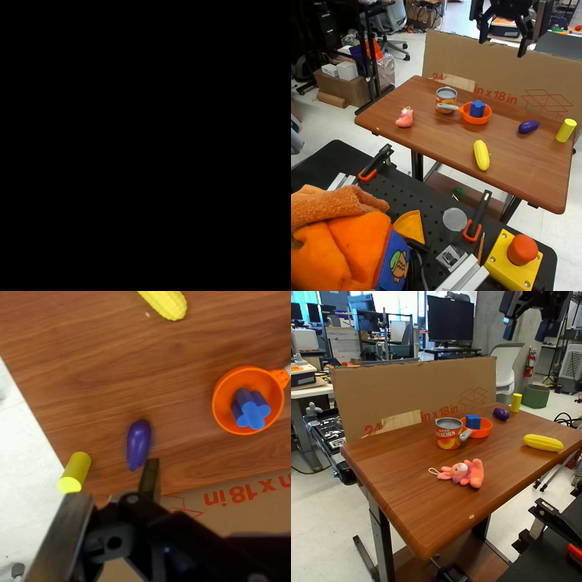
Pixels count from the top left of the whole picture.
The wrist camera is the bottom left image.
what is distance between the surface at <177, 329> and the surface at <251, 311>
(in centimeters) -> approximately 9.2 cm
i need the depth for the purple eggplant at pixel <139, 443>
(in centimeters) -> approximately 41.8 cm
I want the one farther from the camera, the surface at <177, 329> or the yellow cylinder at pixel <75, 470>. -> the yellow cylinder at pixel <75, 470>
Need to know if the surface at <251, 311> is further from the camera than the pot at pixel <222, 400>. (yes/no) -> no
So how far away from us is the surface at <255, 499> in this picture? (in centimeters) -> approximately 42.5 cm
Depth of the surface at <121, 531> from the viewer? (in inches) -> approximately 4.5 in
